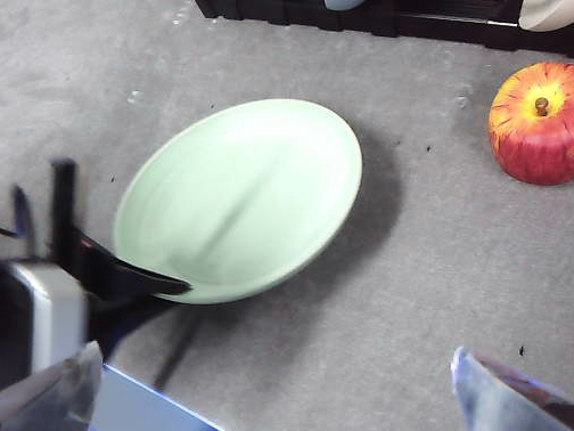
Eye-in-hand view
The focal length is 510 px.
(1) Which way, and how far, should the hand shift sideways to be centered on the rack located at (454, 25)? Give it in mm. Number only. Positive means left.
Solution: -140
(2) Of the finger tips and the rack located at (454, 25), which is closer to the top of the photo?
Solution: The rack located at (454, 25)
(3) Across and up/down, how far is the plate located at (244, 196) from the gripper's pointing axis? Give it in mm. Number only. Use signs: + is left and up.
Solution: (31, -35)
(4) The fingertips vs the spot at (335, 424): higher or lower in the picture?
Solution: Higher
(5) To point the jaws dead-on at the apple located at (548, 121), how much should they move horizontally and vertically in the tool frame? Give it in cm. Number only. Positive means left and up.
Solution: (-15.8, 4.0)
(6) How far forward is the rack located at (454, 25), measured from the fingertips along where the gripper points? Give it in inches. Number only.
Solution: 13.4
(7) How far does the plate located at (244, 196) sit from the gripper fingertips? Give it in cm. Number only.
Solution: 32.2
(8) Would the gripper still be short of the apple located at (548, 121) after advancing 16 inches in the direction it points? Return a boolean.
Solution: False
